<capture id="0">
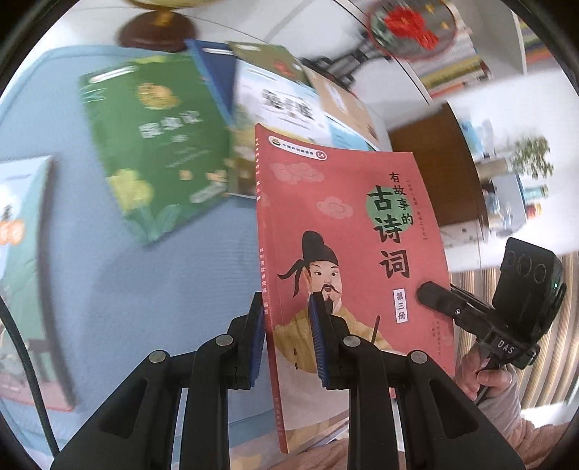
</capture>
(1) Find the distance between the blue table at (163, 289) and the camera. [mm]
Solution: 183
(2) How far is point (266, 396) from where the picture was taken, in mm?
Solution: 220
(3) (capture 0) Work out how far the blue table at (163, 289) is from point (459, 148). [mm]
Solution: 793
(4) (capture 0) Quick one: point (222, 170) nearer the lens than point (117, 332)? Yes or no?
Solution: No.
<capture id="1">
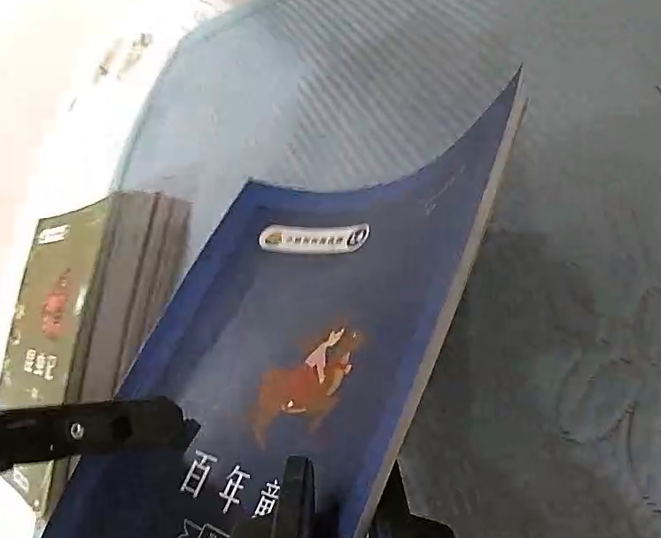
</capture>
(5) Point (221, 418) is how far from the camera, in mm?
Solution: 177
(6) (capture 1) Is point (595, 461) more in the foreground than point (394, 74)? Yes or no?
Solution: Yes.
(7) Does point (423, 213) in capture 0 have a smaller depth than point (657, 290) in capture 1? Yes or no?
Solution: No.
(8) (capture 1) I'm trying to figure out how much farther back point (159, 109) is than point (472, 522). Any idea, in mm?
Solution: 295
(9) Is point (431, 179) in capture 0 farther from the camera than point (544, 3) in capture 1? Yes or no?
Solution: Yes.
